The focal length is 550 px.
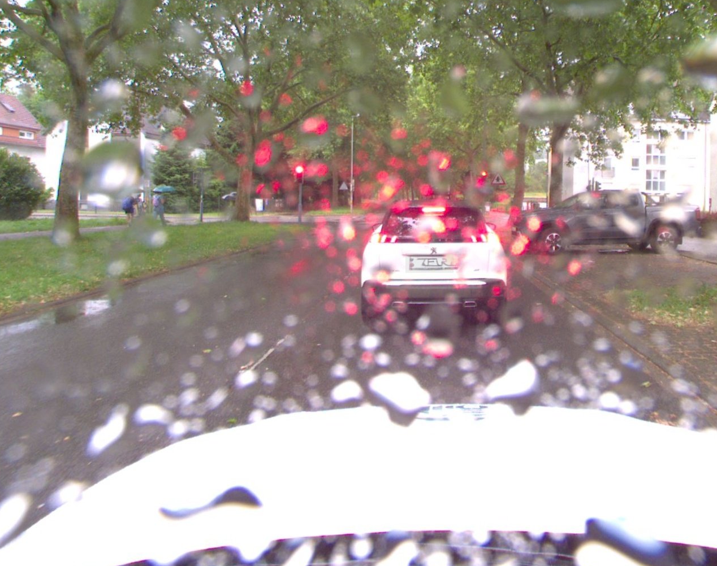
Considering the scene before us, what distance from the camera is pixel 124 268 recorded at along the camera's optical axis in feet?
37.8

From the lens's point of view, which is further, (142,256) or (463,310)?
(142,256)

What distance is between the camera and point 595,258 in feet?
43.1

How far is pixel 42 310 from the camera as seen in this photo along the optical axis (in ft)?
28.2

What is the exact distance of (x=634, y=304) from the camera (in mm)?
7150

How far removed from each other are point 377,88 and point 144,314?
950 inches

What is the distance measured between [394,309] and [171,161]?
160ft

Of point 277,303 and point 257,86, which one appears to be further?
point 257,86

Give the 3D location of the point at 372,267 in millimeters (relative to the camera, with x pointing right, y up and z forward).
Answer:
(210, 192, 6441)

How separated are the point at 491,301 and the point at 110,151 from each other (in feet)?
178

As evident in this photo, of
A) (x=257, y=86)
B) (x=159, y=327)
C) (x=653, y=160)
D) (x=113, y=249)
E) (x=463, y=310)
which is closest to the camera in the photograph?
(x=463, y=310)

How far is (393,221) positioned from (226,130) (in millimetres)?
56742

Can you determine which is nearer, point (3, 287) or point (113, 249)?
point (3, 287)

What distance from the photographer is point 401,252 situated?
20.7 feet

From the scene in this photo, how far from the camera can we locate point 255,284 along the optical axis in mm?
10246

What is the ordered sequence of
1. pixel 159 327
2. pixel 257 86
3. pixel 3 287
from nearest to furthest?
pixel 159 327 < pixel 3 287 < pixel 257 86

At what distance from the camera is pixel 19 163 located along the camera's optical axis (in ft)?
107

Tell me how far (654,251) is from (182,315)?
13.0 m

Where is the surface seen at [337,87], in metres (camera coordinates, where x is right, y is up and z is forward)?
(-1.17, 12.14, 33.66)

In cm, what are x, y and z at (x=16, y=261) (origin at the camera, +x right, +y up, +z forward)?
(-662, 52, 1200)

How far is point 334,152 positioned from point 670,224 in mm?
42423

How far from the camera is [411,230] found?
631 centimetres

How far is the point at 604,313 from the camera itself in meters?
6.89
